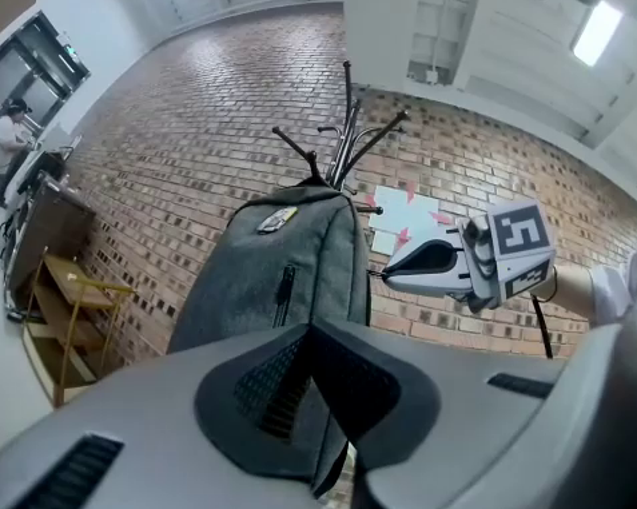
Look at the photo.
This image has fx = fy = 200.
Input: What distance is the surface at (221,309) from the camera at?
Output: 8.5 in
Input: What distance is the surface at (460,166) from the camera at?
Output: 33.0 in
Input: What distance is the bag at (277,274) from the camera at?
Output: 8.9 in
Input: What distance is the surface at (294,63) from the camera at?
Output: 45.2 in
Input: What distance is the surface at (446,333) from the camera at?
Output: 27.1 in
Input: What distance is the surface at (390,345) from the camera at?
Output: 3.3 in
